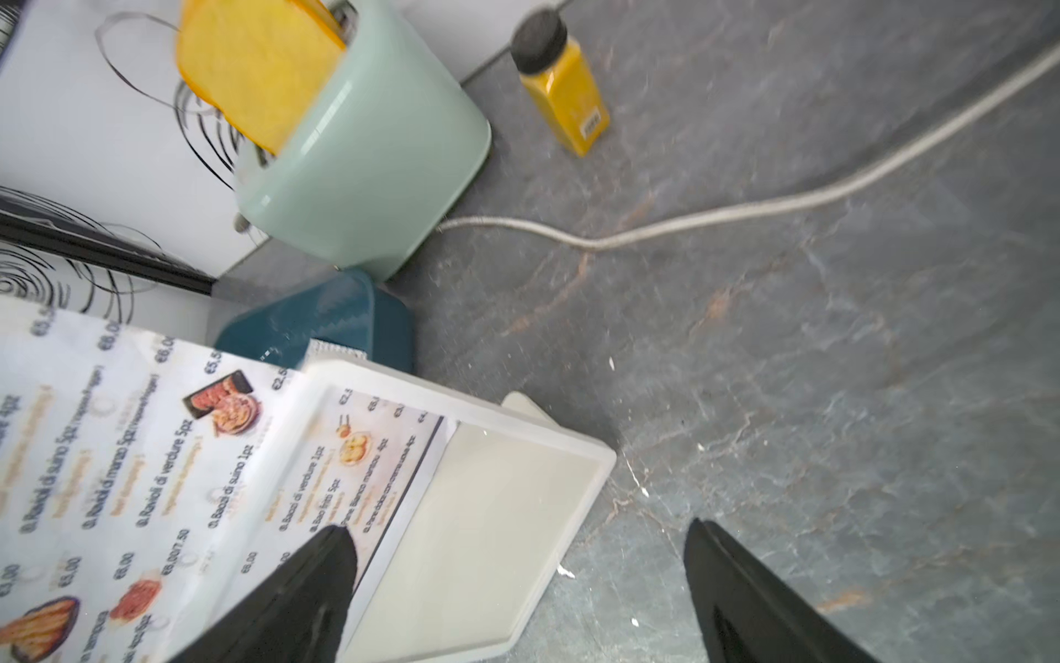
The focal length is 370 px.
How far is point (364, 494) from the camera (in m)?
0.17
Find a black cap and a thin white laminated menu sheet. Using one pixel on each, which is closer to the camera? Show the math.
Black cap: at (539, 40), depth: about 27.1 cm
Thin white laminated menu sheet: at (182, 457), depth: about 13.2 cm
Comparison: 13.2 < 27.1
Answer: thin white laminated menu sheet
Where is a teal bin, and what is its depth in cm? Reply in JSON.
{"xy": [344, 311], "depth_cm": 46.3}
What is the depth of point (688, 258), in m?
0.28
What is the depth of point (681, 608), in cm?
23.6
